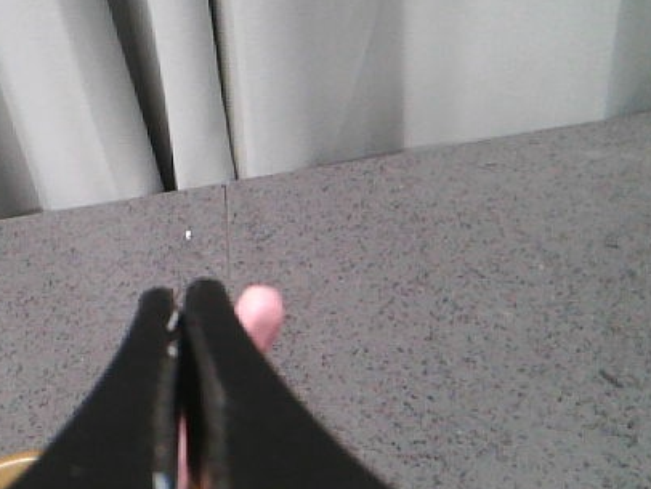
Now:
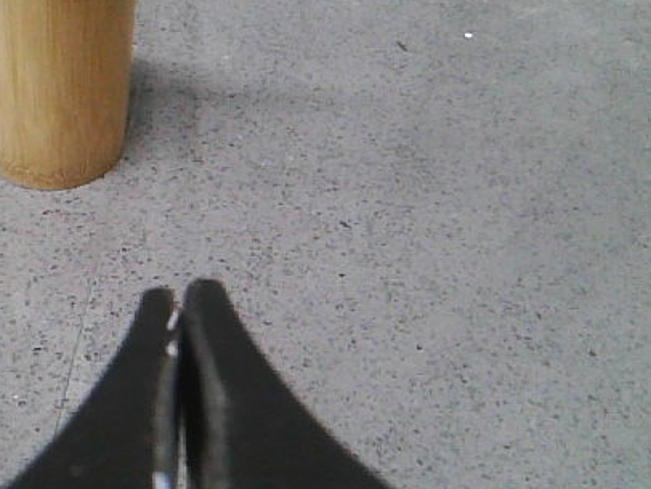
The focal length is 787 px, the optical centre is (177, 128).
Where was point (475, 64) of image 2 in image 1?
out of view
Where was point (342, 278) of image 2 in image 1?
out of view
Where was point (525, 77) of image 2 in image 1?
out of view
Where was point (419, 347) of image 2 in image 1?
out of view
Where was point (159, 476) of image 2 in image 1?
on the gripper
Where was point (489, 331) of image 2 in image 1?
out of view
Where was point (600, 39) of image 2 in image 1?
out of view
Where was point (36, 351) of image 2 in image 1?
out of view
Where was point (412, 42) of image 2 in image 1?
[624, 362]
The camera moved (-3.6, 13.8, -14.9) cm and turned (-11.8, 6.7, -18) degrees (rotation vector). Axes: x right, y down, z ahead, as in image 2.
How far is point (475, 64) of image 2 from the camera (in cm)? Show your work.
Match in image 1: out of view, so can't triangulate
Depth ≈ 53.1 cm
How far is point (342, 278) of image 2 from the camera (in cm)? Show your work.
Match in image 1: out of view, so can't triangulate
Depth ≈ 38.7 cm
